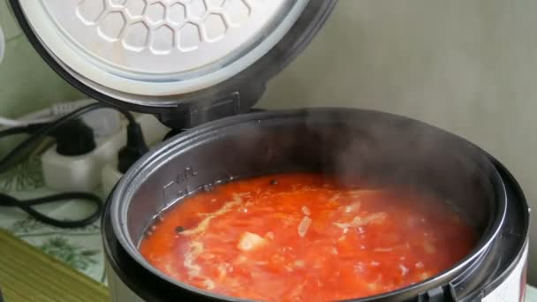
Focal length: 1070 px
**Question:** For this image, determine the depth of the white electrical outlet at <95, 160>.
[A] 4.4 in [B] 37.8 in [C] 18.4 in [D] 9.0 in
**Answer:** B

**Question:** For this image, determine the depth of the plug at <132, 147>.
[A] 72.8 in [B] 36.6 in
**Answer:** B

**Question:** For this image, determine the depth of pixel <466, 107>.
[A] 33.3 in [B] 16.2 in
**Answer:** A

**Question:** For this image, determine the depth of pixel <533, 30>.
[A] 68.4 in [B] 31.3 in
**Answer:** B

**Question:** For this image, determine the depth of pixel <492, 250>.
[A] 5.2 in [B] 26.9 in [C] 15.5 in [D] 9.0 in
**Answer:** B

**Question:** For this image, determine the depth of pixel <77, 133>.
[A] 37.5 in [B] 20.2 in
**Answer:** A

